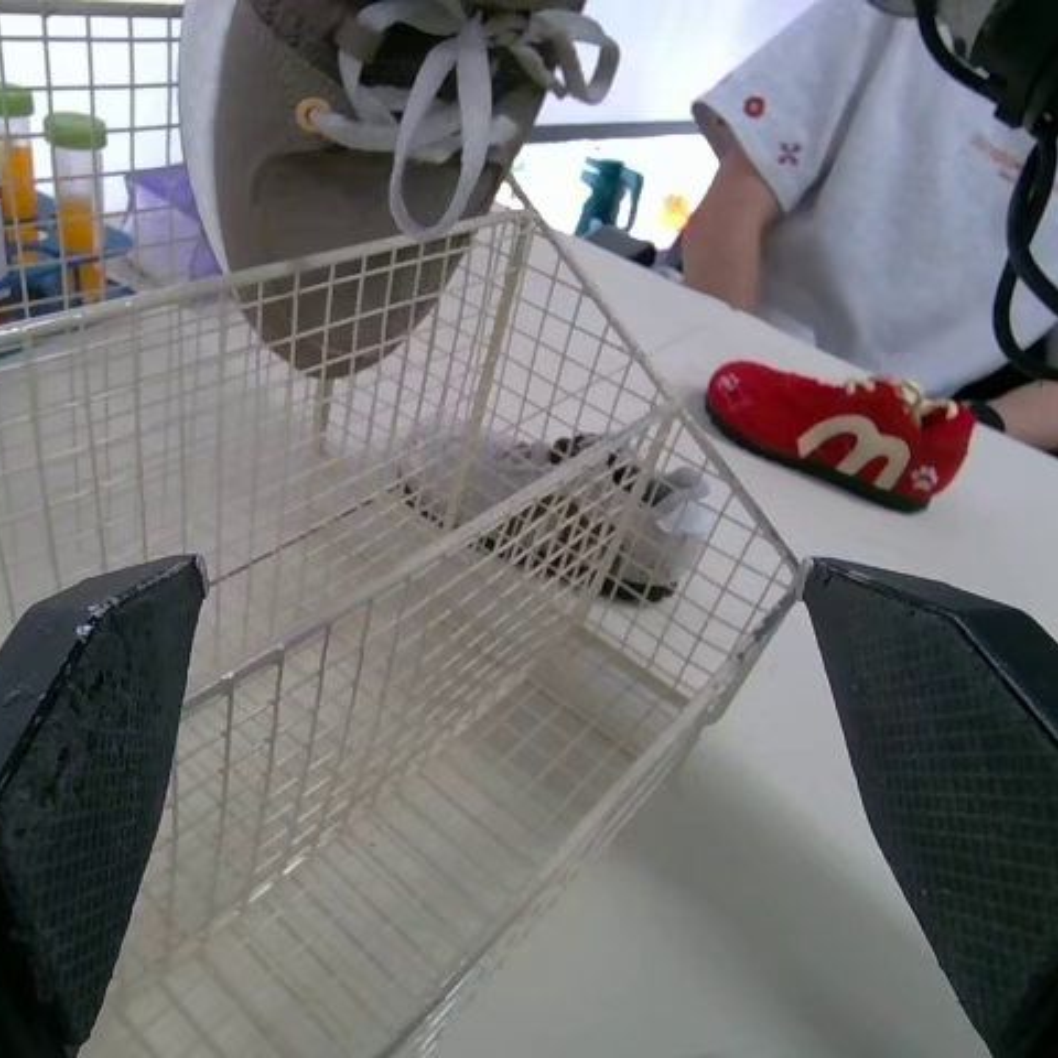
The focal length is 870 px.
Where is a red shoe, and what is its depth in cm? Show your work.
Location: (893, 446)
Opposite edges: (719, 372), (958, 469)
Size in the image = sqrt((958 - 719)^2 + (469 - 372)^2) = 258 px
Physical size ≈ 15.7 cm
Distance from the camera = focal length * physical size / size in the image = 870 * 15.7 / 258 = 52.9 cm
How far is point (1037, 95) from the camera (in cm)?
26.4
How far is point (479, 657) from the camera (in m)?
0.354
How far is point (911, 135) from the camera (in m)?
0.846
